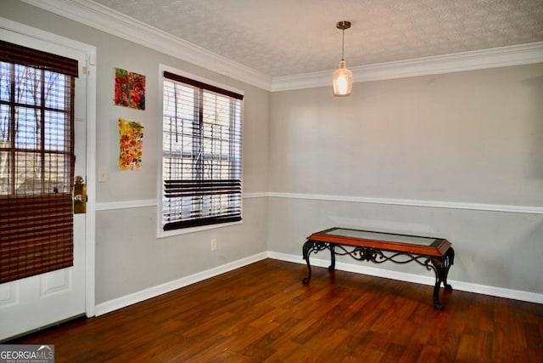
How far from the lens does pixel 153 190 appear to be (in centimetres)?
337

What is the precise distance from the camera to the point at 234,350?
242cm

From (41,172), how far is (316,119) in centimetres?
311

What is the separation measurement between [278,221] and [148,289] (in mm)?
2055

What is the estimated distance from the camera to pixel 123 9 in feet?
9.35

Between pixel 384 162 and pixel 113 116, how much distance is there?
2885mm

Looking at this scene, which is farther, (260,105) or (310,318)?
(260,105)

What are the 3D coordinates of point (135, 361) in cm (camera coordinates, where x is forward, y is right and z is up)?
(225, -84, -112)

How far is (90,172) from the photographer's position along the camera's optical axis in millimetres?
2836

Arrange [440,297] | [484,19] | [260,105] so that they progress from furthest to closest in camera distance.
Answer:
[260,105]
[440,297]
[484,19]

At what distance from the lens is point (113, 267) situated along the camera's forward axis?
10.0ft

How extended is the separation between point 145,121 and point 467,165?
3213mm

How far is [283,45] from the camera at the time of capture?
3568 mm

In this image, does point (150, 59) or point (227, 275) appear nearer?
point (150, 59)

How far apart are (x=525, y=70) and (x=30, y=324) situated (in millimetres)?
4716

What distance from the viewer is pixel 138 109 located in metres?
3.21

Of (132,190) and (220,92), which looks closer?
(132,190)

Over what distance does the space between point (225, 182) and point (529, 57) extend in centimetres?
331

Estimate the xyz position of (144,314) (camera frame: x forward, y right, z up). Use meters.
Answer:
(3.00, -1.05, -1.09)

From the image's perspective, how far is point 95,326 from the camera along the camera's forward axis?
2.74 m

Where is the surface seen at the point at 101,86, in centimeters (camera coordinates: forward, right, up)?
(291, -136, 76)

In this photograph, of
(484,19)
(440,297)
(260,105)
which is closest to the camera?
(484,19)

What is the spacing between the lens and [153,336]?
260cm
